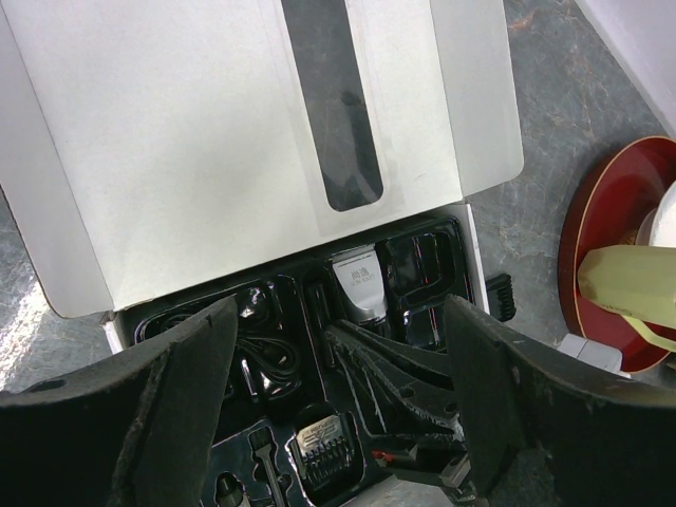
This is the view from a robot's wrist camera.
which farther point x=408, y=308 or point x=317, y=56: point x=408, y=308
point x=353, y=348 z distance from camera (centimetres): 27.5
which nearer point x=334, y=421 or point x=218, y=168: point x=218, y=168
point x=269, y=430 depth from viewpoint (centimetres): 29.0
